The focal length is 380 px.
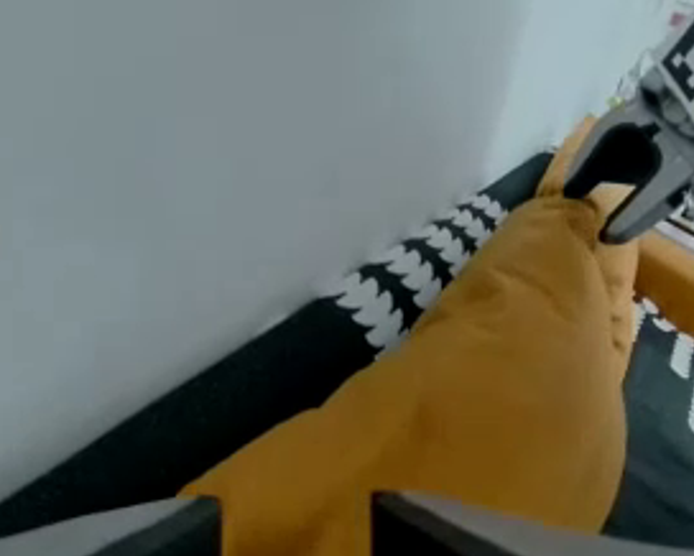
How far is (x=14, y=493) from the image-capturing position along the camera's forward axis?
132 mm

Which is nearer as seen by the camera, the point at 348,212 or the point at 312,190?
the point at 312,190

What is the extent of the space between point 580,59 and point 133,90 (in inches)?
33.65

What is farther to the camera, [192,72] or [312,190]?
[312,190]

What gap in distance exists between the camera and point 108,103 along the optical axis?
0.12 metres

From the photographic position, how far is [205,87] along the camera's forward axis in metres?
0.15

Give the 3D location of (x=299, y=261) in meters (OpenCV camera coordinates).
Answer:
(-0.031, -0.011, 0.257)

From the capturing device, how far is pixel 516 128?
524 millimetres

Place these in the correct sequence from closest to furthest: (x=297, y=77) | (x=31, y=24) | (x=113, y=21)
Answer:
1. (x=31, y=24)
2. (x=113, y=21)
3. (x=297, y=77)

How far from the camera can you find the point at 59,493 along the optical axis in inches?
5.56

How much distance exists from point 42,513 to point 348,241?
263 millimetres

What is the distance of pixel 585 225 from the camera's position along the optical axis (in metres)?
0.34

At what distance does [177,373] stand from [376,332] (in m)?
0.15

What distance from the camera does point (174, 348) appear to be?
0.632 ft

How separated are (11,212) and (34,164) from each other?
1.9 centimetres

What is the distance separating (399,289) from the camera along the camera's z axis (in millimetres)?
323

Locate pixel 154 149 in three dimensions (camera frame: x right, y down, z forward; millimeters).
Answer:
(-77, -54, 143)

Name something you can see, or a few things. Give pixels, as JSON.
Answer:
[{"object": "cushion", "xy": [503, 383]}]
